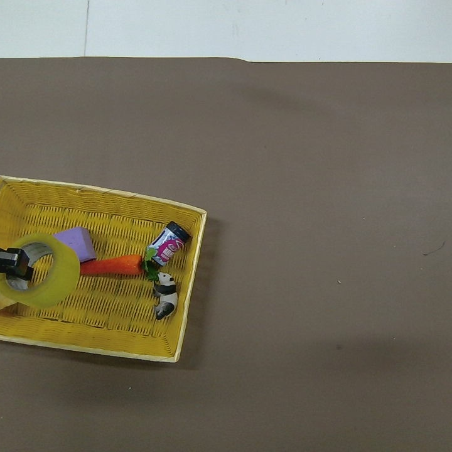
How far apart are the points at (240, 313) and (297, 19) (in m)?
0.65
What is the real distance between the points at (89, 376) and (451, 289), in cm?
73.1
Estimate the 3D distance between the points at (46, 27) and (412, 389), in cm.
107.8
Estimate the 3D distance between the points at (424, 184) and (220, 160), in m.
0.43
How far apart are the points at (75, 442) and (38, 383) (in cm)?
13.1
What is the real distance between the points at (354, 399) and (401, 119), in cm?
58.4
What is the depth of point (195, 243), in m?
0.84
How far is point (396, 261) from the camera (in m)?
0.87
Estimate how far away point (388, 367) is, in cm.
84.7
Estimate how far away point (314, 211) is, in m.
0.89
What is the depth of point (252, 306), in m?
0.86
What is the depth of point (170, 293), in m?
0.82
